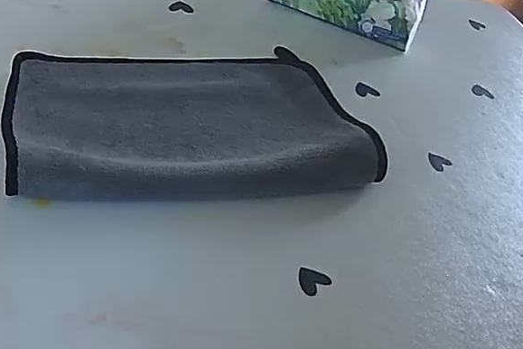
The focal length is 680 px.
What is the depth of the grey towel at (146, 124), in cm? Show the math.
Actual span ≈ 29.0 cm
Edges: (2, 127), (359, 121)
Span in the image = √((359 − 2)² + (127 − 121)²) = 357 px
Distance from the camera = focal length × actual span / span in the image = 680 × 29.0 / 357 = 55.2 cm
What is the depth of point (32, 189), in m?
0.455
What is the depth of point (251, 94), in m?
0.586
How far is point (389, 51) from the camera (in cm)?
71.6
